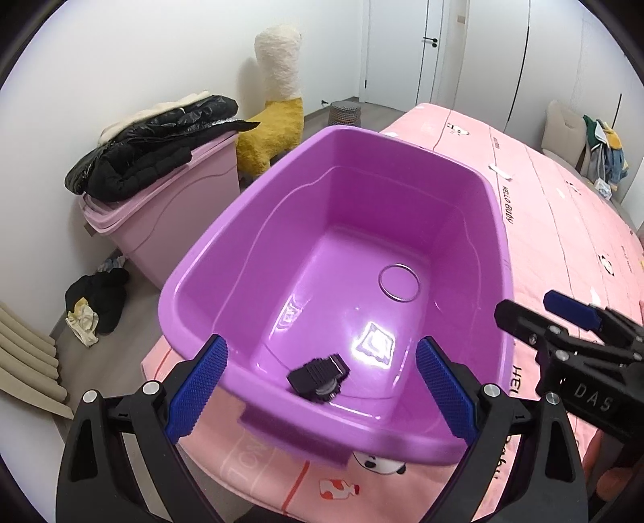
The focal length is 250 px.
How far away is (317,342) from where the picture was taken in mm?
321

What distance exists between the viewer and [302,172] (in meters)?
0.280

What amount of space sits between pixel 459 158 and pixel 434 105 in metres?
0.753

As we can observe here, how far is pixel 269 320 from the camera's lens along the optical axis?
324mm

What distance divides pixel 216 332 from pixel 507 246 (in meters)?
0.294

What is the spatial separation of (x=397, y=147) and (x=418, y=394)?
321 mm

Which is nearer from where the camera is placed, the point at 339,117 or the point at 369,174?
the point at 369,174

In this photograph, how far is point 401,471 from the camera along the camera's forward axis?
0.214m

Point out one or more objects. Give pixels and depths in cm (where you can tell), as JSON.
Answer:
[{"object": "black watch", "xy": [318, 375], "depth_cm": 20.3}, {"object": "pink bin", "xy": [168, 225], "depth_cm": 77.2}, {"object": "purple tub", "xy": [249, 250], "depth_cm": 23.2}, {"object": "black jacket", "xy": [152, 149], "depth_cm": 63.6}, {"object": "thin silver bangle", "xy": [398, 283]}]

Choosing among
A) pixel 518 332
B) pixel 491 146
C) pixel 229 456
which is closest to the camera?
pixel 518 332

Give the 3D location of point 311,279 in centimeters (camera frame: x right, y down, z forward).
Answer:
(-1.7, 1.5, 37.7)

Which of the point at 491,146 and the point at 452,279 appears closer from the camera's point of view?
the point at 452,279

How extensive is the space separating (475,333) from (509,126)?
2267 mm

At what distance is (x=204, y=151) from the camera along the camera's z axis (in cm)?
74.8

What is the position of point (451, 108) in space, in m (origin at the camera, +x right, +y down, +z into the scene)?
(1.146, -1.427, 1.619)

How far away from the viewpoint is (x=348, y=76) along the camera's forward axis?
2134 mm

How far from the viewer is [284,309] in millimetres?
343

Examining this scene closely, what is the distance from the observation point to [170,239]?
807 millimetres
